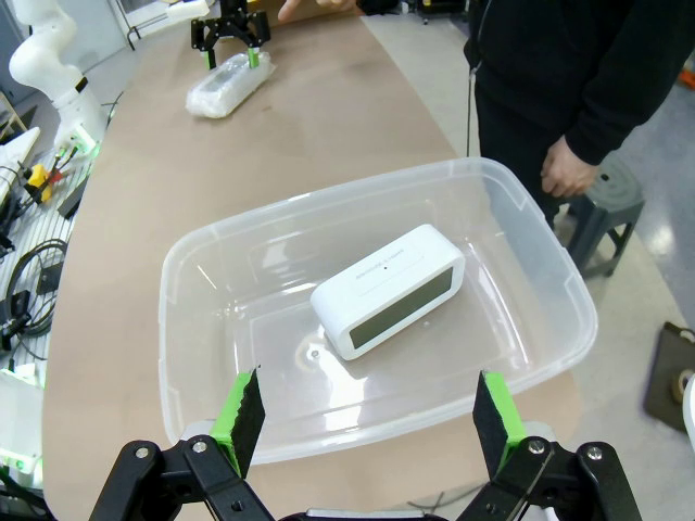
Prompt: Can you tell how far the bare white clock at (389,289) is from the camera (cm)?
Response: 31.9 cm

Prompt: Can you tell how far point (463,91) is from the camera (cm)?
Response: 196.7 cm

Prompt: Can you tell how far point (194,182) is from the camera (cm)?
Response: 53.5 cm

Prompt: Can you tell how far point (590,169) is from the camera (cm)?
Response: 51.9 cm

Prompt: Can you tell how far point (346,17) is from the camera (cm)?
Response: 80.3 cm

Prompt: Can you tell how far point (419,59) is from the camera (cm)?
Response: 221.1 cm

